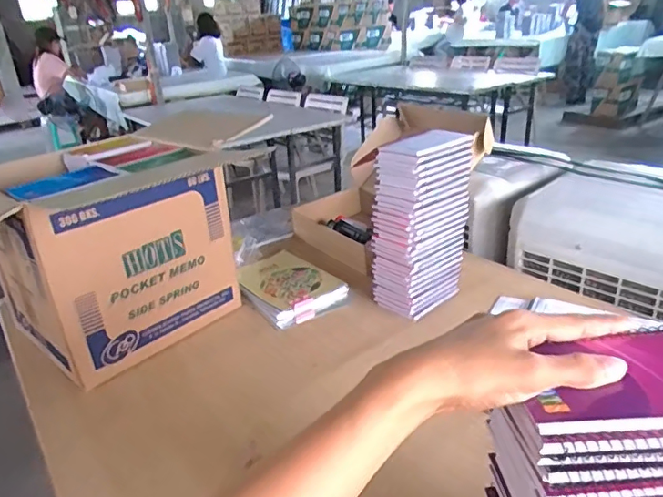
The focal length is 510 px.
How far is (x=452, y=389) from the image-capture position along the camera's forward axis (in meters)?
0.292

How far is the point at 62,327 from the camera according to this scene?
720 mm

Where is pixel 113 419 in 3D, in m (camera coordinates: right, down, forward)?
(-0.332, 0.260, 0.762)

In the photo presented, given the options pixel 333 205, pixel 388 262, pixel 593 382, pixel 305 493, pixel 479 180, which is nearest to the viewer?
pixel 305 493

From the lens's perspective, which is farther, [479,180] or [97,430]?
[479,180]

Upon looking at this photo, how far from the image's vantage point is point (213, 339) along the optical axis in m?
0.867

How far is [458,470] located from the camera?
0.593 metres

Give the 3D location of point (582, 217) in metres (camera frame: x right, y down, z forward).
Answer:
(0.456, -0.057, 0.959)

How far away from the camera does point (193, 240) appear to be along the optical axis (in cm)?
83.4

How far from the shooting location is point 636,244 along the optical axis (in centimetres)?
90.0

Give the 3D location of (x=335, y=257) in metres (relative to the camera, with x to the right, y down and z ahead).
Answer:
(0.009, 0.021, 1.247)

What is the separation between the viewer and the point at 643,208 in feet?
3.099

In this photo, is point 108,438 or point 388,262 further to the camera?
point 388,262

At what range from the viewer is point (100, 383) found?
0.762m

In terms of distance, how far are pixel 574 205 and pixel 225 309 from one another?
67.9cm

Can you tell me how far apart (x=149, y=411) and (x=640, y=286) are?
0.848m

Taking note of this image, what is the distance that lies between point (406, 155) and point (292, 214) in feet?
1.725

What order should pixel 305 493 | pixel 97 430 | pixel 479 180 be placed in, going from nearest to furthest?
pixel 305 493 → pixel 97 430 → pixel 479 180

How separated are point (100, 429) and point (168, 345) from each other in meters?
0.159

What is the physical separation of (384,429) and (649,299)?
2.637 feet

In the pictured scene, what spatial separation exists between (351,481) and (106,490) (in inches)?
23.81

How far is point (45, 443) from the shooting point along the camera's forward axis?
70.9 cm
